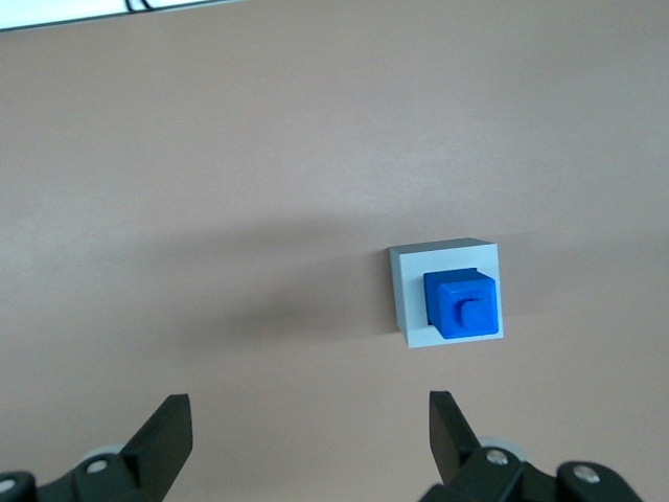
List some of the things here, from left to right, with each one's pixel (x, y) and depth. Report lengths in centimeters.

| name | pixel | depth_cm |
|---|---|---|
| light blue box | [409, 263] | 37.9 |
| blue block | [461, 302] | 32.1 |

